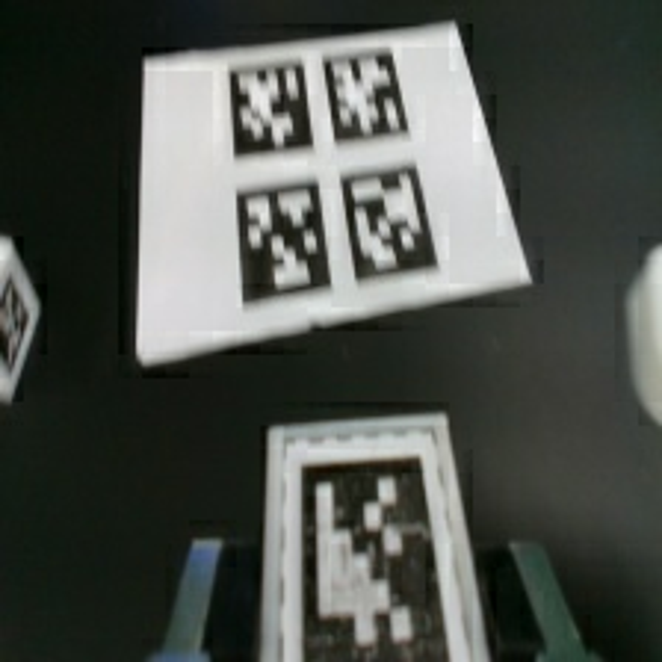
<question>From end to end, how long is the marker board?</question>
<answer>About 21.1cm</answer>
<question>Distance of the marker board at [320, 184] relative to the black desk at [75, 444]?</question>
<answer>About 14.7cm</answer>
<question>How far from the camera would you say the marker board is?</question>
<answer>About 27.4cm</answer>
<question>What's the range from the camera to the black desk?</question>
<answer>About 21.3cm</answer>
